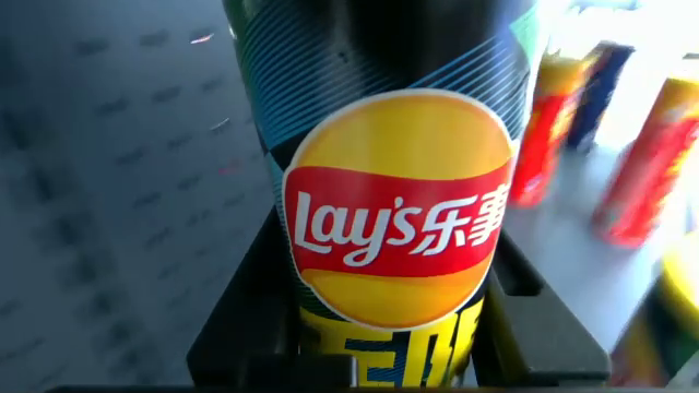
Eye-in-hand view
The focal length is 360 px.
Between point column 678, row 94 and point column 119, row 264, which is nearer the lens?
point column 119, row 264
Estimate the camera's range to point column 160, row 304.
roughly 23 cm
From this vantage point, how far off is point column 229, row 180?
roughly 24 cm
